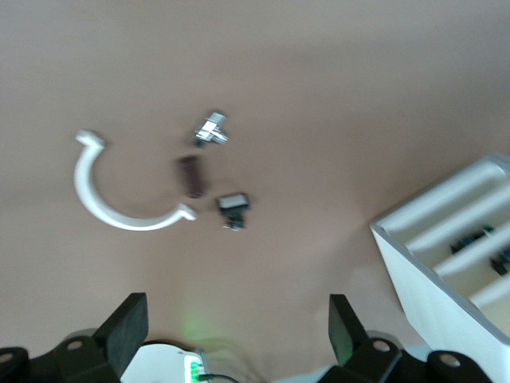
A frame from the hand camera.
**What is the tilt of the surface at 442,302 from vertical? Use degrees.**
2 deg

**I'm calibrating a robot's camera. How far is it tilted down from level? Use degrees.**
61 deg

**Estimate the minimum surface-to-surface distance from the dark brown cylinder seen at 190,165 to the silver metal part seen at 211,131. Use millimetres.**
23 mm

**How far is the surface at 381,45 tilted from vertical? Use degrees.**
90 deg

